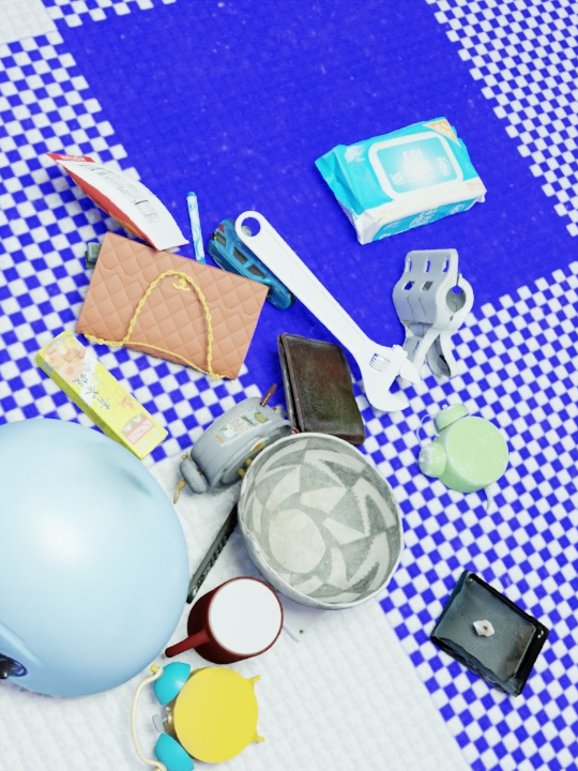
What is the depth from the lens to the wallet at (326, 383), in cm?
105.1
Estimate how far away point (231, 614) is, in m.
0.886
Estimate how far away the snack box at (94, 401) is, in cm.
98.4
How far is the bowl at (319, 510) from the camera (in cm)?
97.4
